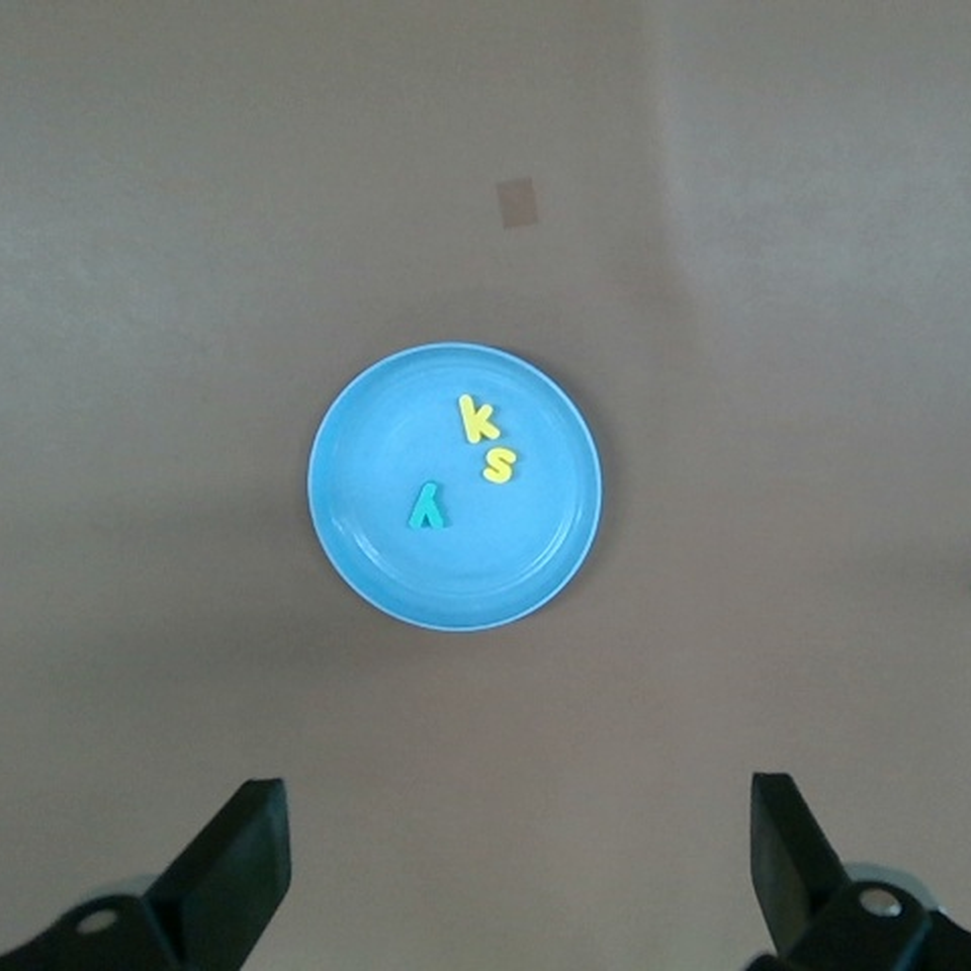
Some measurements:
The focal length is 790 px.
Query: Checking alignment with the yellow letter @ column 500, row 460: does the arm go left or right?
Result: left
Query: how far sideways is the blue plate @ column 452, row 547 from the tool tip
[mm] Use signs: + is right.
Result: -76
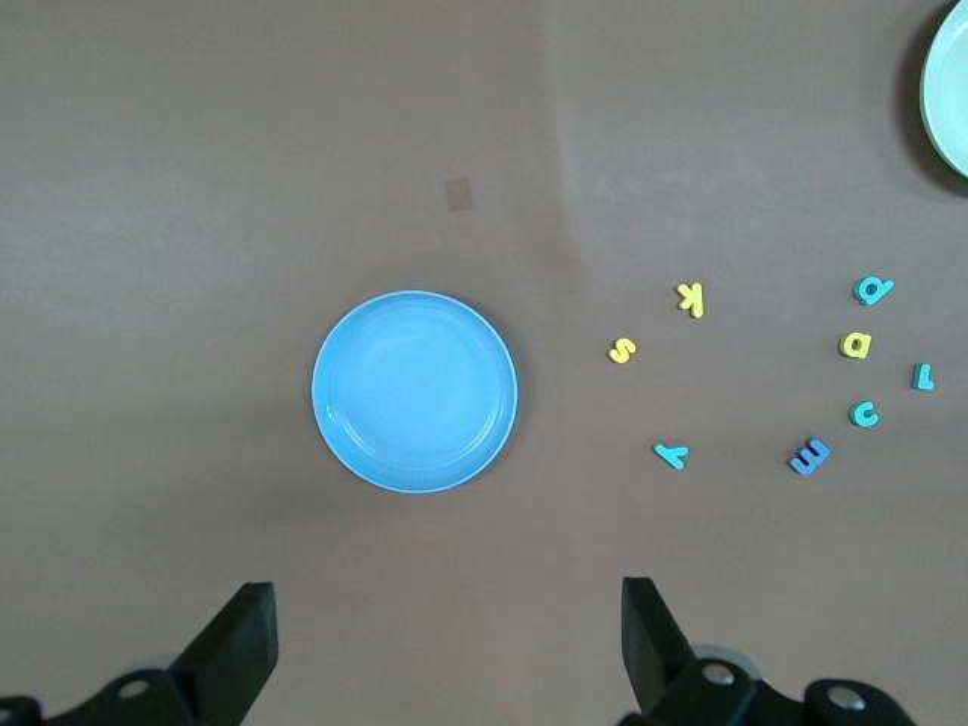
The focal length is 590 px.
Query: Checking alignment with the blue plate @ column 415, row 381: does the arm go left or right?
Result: left
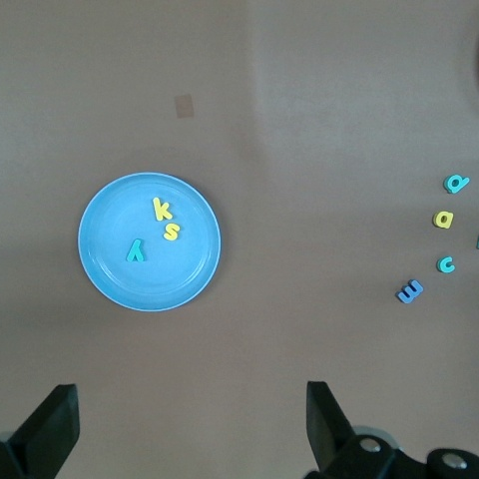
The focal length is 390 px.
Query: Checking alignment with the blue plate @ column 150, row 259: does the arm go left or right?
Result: left
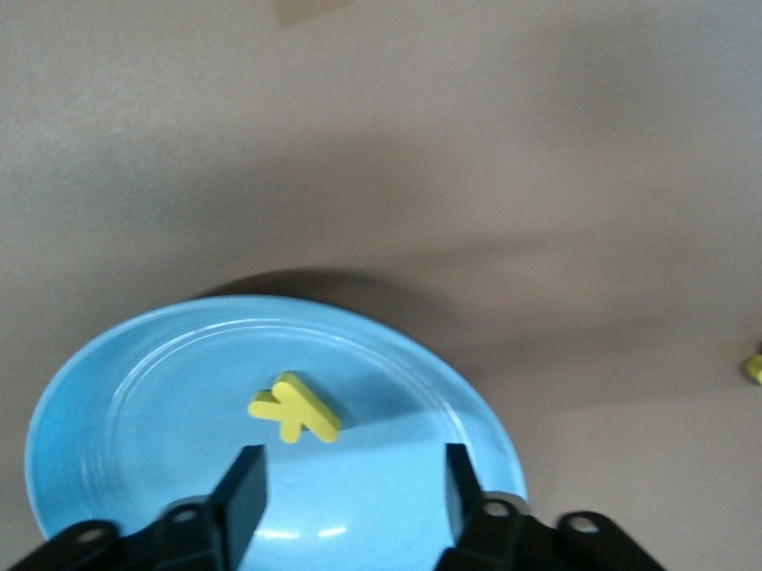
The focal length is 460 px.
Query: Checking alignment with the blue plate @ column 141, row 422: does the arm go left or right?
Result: left
